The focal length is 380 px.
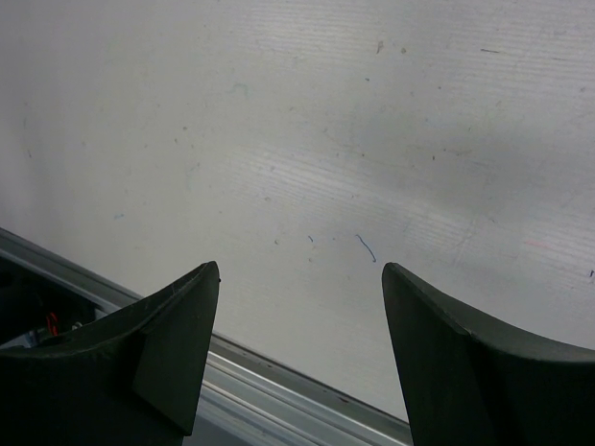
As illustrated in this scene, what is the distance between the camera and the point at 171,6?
0.293 metres

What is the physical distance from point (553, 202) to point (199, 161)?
0.848ft

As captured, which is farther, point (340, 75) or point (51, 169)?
point (51, 169)

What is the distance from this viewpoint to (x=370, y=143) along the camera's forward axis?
0.253m

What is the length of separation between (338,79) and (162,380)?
21.8 centimetres

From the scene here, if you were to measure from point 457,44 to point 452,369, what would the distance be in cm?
20.1

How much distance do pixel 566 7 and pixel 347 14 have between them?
118 millimetres

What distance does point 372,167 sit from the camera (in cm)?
25.7

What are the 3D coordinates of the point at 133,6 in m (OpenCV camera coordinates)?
(-0.134, -0.177, 0.309)

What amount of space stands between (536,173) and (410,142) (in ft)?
0.247

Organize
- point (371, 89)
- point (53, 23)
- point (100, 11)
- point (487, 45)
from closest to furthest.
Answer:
1. point (487, 45)
2. point (371, 89)
3. point (100, 11)
4. point (53, 23)

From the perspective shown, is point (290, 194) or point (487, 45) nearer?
point (487, 45)

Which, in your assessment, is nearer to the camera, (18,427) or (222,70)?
(18,427)

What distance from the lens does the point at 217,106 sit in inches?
11.77

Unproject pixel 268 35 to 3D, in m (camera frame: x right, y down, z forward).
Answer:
(-0.021, -0.131, 0.265)

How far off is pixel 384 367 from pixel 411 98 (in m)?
0.203

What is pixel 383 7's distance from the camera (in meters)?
0.228

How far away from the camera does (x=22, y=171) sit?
1.450 ft

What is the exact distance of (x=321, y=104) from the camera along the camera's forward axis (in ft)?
0.858

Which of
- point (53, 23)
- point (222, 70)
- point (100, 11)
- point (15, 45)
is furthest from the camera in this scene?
point (15, 45)

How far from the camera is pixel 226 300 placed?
1.158ft

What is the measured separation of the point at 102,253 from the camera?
417mm

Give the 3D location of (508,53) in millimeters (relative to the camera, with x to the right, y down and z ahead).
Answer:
(117, -94, 206)
